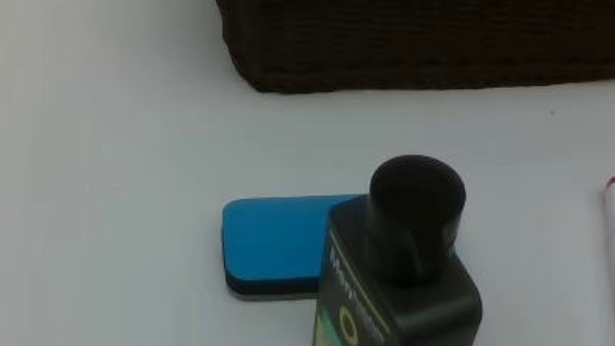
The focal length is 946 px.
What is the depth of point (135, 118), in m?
0.51
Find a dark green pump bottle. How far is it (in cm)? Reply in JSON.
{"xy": [396, 329], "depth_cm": 32.3}
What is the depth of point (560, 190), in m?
0.50
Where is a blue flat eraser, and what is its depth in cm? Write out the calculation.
Position in the image: (271, 239)
Edge pixels: (288, 198), (292, 298)
Size in pixels = √((292 − 288)² + (298 − 198)²) = 100 px
Real size ≈ 5.0 cm
Distance from the camera = focal length × real size / size in pixels = 946 × 5.0 / 100 = 47.3 cm
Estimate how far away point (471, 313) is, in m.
0.33
